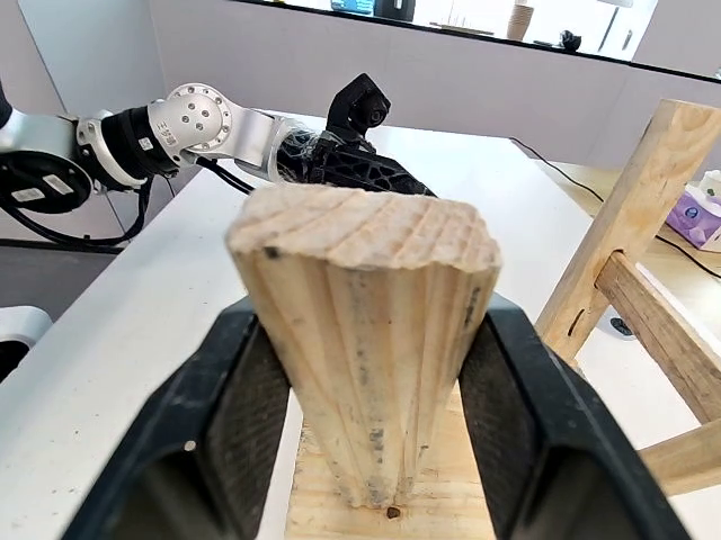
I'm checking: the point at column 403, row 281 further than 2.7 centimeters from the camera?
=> Yes
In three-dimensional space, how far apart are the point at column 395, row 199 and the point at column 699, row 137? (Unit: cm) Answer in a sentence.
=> The distance is about 21.1 centimeters.
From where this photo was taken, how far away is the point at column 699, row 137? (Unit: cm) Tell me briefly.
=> 18.1 centimeters, roughly.
